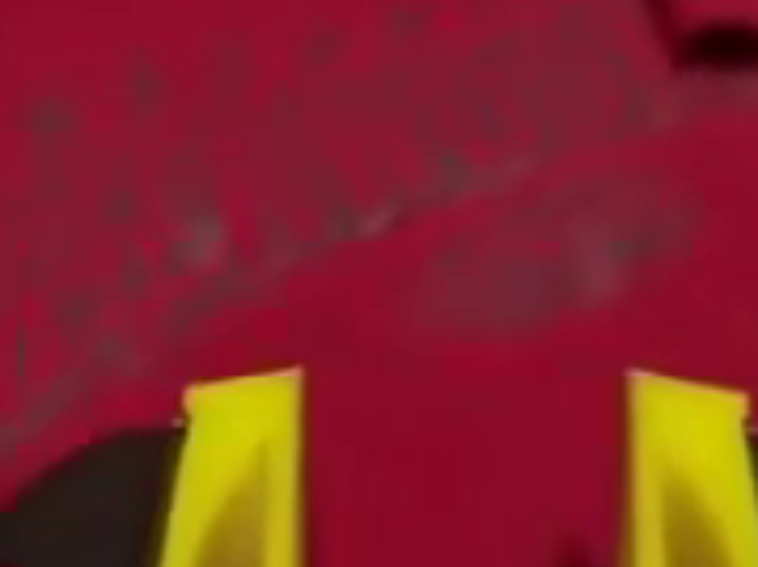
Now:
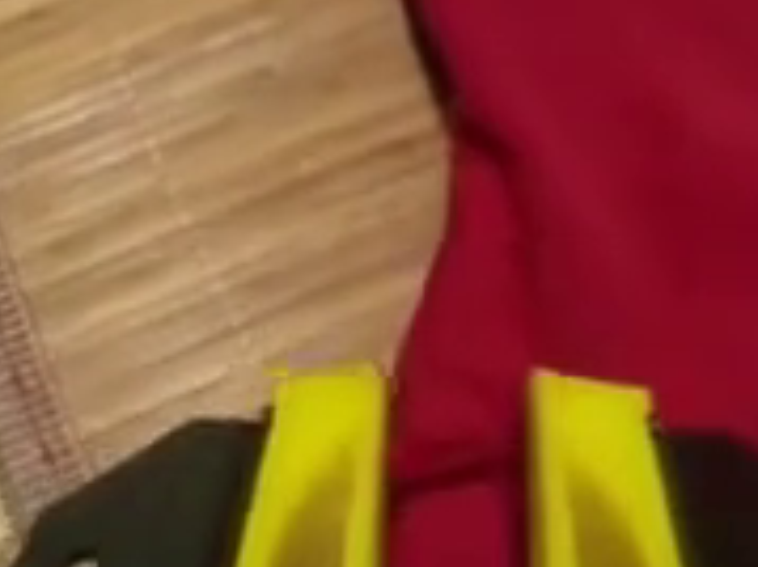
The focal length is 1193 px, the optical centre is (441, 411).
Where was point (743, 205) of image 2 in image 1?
out of view
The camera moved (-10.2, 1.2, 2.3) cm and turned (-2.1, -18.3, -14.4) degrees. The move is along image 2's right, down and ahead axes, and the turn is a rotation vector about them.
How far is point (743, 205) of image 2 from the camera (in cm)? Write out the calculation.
Match in image 1: out of view, so can't triangulate
Estimated depth ≈ 21.6 cm
